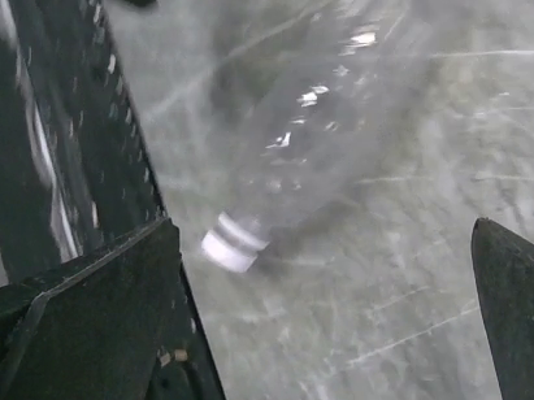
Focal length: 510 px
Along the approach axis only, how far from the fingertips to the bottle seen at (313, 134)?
approx. 13.8 cm
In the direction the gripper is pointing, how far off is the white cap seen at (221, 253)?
approx. 6.4 cm
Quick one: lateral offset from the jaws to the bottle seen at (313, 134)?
1.3 cm left
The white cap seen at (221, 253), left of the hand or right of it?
left
